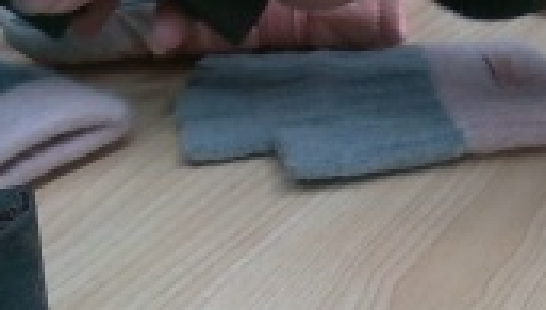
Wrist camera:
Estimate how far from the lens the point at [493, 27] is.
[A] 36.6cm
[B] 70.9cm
A
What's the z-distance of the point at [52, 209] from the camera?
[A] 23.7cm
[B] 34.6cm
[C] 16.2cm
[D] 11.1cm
A
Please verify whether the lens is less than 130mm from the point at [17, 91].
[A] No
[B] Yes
A
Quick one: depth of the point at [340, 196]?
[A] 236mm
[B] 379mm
A
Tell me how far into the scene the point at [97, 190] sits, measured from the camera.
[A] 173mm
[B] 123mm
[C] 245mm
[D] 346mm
C
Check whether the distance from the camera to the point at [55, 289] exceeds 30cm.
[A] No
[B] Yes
A
